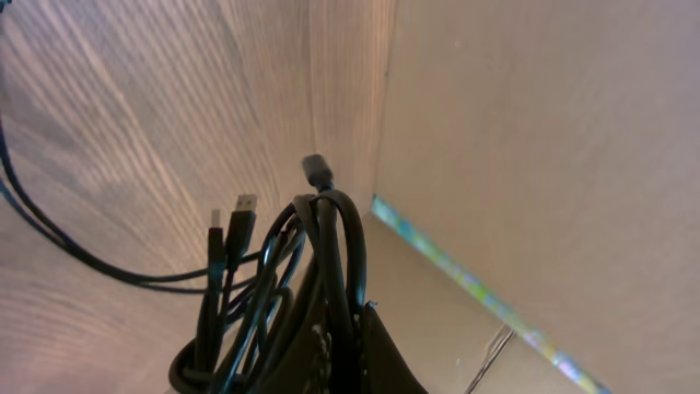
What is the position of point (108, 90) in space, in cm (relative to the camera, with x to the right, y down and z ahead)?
(-20.4, -9.0, 29.6)

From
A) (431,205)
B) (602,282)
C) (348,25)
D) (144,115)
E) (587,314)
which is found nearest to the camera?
(144,115)

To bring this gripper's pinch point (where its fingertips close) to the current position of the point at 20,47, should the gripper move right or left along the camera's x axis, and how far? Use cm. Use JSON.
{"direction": "left", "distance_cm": 22.4}

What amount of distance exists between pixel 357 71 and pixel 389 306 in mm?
536

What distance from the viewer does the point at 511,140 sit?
509 millimetres

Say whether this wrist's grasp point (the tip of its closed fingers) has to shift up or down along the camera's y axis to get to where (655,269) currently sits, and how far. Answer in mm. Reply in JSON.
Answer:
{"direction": "down", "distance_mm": 61}

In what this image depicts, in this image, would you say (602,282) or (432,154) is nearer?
(602,282)

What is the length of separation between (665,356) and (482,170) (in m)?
0.388

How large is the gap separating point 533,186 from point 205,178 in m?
0.461

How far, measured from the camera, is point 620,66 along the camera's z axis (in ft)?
1.176

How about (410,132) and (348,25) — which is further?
(410,132)

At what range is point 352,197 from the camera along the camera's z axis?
82.4cm

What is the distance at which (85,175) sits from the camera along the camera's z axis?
32.5cm

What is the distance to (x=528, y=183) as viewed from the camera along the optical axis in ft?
1.741

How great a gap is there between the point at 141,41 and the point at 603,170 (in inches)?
20.25

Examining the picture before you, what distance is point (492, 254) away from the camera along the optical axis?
2.316 feet

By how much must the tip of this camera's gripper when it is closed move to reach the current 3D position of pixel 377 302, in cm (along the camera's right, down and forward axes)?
(6.3, 21.2, 73.6)

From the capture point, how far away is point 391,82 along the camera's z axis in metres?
0.616

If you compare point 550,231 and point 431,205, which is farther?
point 431,205

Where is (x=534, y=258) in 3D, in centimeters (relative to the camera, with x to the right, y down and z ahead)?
(32.1, 10.7, 62.0)

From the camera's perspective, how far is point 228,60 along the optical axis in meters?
0.363

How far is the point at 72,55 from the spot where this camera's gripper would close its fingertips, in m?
0.301

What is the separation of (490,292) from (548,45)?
0.567 meters

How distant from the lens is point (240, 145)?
17.72 inches

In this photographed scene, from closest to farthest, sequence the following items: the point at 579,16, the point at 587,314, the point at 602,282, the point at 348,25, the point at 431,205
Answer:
the point at 579,16 < the point at 348,25 < the point at 602,282 < the point at 587,314 < the point at 431,205

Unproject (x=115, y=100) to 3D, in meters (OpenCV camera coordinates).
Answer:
(-0.204, -0.084, 0.305)

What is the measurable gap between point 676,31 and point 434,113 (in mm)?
312
